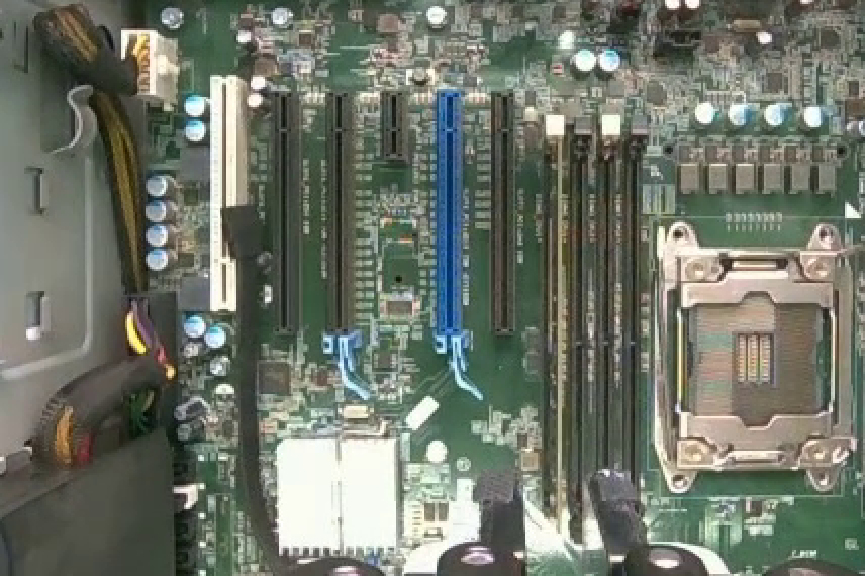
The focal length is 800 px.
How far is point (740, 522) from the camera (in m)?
0.304
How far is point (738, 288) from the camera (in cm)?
29.7
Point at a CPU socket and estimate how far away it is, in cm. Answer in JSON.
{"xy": [754, 322], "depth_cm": 30.0}
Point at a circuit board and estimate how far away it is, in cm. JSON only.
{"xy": [354, 69], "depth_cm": 30.1}
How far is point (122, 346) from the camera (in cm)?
29.3
